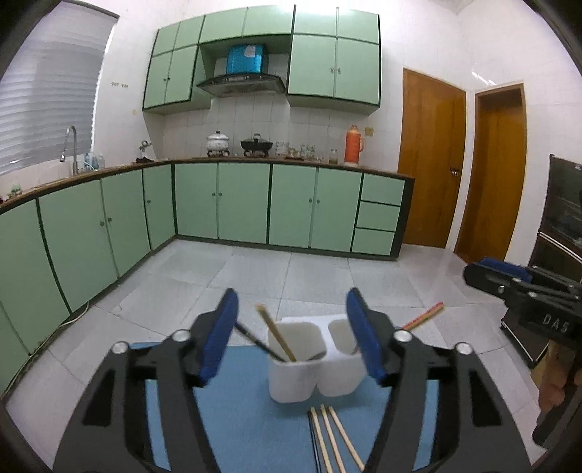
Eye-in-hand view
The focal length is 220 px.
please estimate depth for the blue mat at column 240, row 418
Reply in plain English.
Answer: About 0.23 m.
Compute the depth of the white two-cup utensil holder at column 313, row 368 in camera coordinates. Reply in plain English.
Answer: Close to 0.23 m.
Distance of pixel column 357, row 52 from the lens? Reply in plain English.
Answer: Its depth is about 1.35 m.
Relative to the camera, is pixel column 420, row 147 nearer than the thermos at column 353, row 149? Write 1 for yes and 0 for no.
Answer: 0
